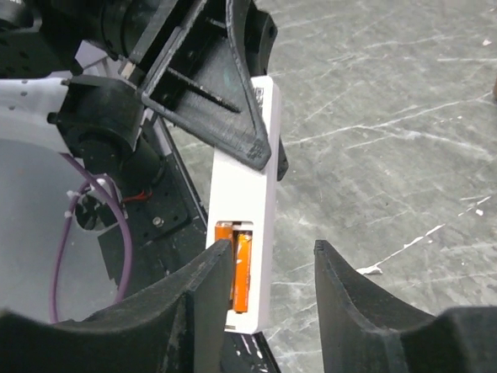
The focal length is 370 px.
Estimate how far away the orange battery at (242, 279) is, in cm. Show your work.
Physical size ≈ 4.4 cm
Edge pixels: (240, 312), (245, 232)
Size in pixels = √((245 − 240)² + (312 − 232)²) = 80 px
Distance from the camera = focal length × physical size / size in pixels = 370 × 4.4 / 80 = 20.4 cm
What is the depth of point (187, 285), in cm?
9.4
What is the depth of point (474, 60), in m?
0.476
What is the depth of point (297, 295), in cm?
37.4
